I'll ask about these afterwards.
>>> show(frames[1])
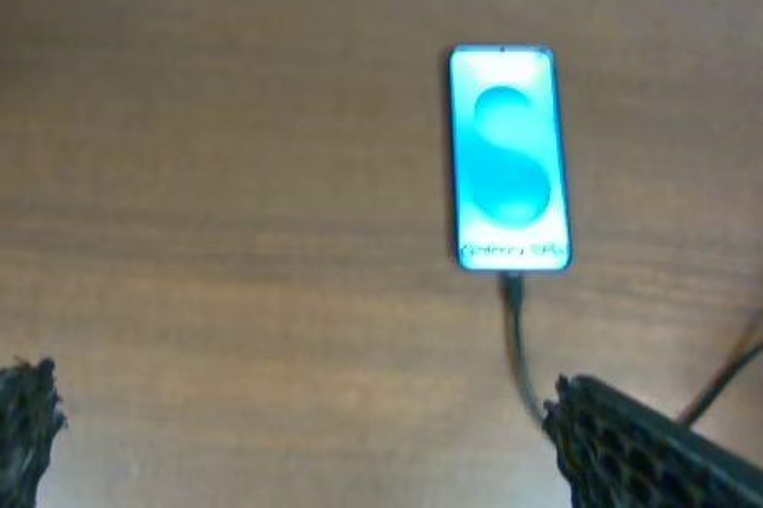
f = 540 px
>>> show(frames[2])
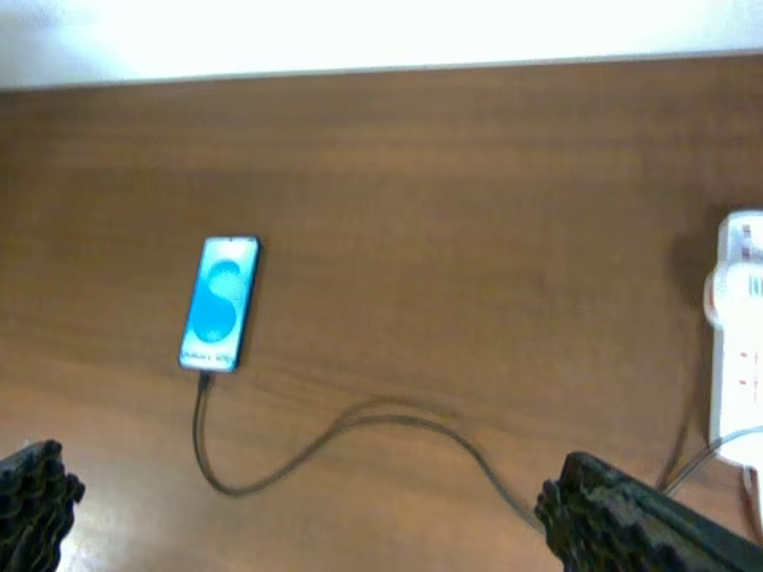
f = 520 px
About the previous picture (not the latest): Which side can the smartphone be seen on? Right
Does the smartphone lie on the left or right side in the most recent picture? Left
